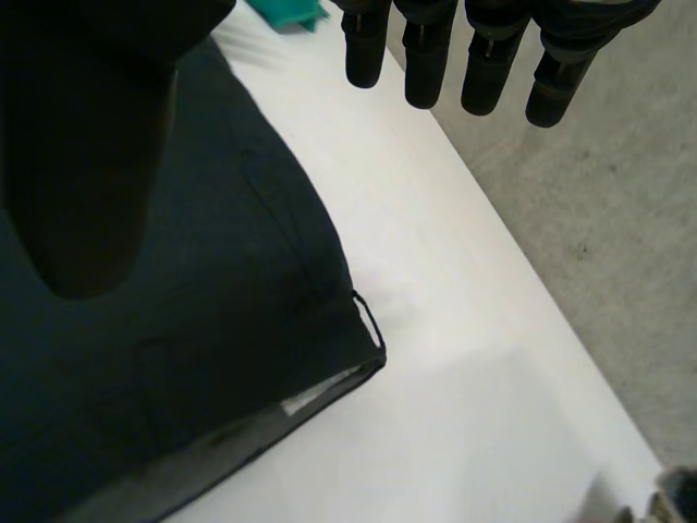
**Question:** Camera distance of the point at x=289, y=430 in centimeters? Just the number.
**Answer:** 27.0

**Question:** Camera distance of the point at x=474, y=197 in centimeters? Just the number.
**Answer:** 67.6

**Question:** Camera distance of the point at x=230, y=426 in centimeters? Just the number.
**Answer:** 24.8

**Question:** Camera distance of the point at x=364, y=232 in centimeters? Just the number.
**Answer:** 43.3

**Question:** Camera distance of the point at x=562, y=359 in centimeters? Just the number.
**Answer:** 56.0

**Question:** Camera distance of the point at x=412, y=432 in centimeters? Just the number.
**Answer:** 33.0

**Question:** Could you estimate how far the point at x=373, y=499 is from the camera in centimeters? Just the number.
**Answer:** 27.9

